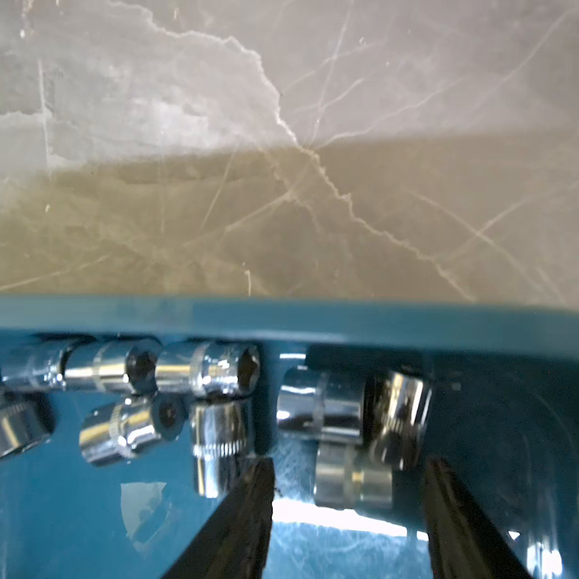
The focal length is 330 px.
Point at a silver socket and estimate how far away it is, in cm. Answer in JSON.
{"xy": [205, 370], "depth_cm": 9.9}
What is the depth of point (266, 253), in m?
0.120
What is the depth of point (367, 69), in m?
0.114
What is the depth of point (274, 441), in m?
0.115
